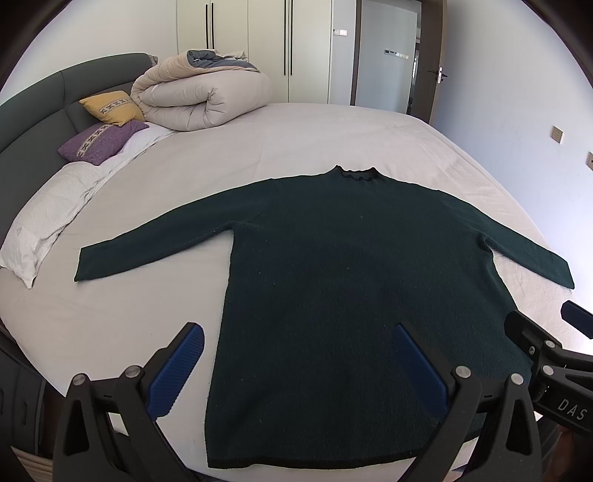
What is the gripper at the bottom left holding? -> Nothing
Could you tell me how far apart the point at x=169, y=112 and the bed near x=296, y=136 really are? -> As the crow flies, the point at x=169, y=112 to the bed near x=296, y=136 is 76.0 centimeters.
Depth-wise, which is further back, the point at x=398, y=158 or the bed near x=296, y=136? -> Seen from the camera, of the point at x=398, y=158 and the bed near x=296, y=136 the further one is the bed near x=296, y=136.
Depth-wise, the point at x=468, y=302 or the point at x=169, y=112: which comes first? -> In this photo, of the point at x=468, y=302 and the point at x=169, y=112, the one closer to the camera is the point at x=468, y=302.
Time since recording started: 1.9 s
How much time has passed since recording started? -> 1.9 s
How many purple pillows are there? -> One
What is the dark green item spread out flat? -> A long-sleeved sweater
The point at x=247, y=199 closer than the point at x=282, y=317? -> no
